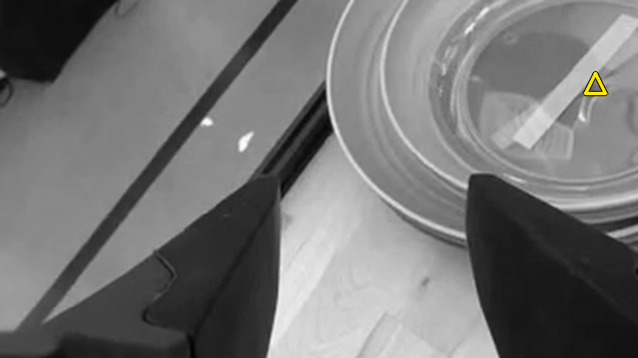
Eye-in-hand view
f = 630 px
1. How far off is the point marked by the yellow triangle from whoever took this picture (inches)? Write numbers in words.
thirteen inches
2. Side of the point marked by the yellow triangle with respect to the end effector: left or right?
right
